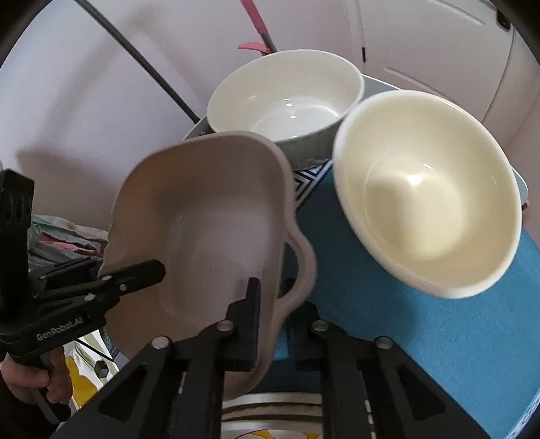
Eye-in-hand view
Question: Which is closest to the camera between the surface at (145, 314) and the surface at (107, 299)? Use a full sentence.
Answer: Looking at the surface at (145, 314) and the surface at (107, 299), the camera sits closer to the surface at (107, 299).

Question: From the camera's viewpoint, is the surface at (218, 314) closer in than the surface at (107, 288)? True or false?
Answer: False

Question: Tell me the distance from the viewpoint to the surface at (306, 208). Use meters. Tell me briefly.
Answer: The surface at (306, 208) is at a depth of 0.143 metres.

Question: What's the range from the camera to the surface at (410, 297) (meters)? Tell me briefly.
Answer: The depth of the surface at (410, 297) is 0.103 metres.

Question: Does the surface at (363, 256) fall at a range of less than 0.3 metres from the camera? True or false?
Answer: True

